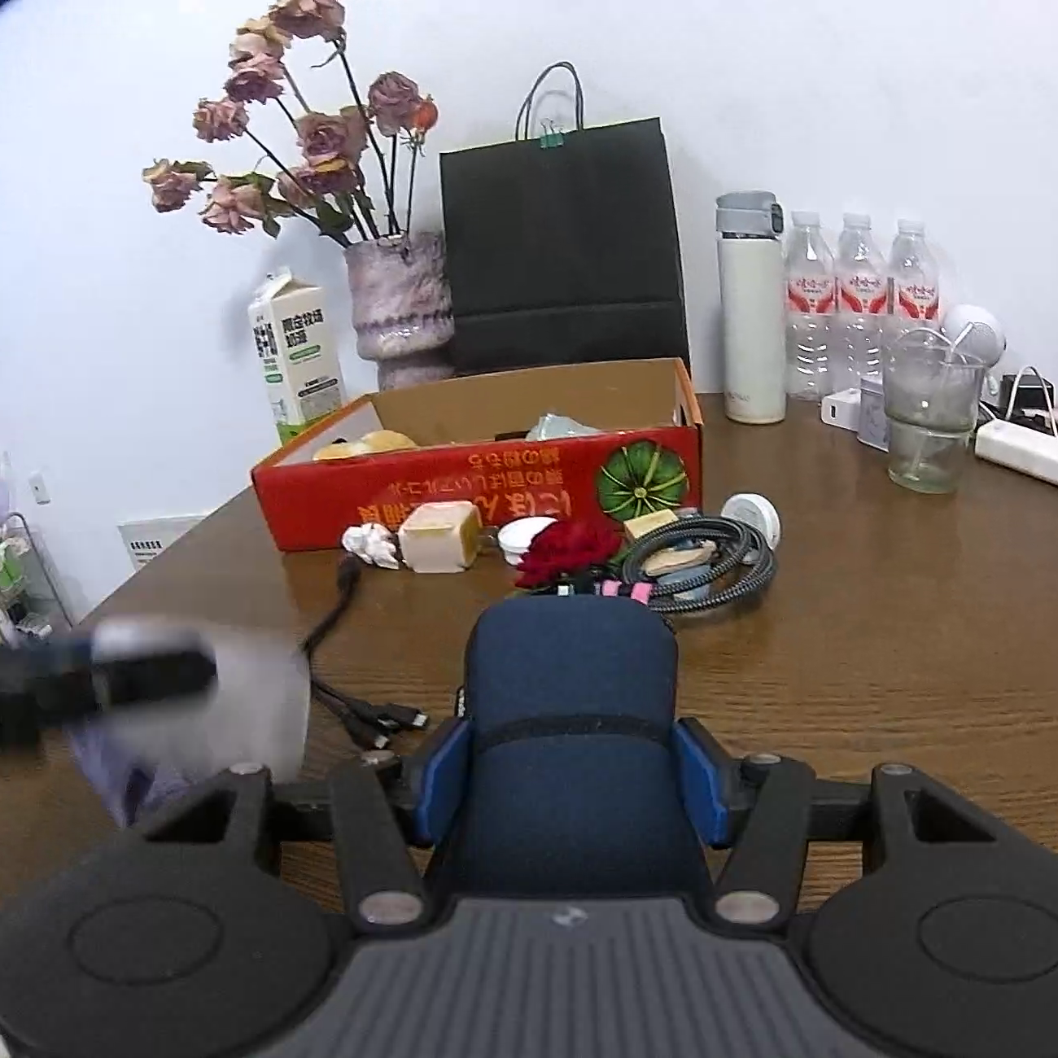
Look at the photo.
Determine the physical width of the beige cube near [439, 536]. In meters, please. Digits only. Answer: 0.051
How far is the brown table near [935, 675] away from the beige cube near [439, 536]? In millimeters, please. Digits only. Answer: 288
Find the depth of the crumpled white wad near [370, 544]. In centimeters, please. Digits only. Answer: 38.7
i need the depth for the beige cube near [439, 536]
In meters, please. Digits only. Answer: 0.366
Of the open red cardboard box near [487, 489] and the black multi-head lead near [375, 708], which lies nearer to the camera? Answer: black multi-head lead
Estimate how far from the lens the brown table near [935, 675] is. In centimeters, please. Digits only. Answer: 24.5
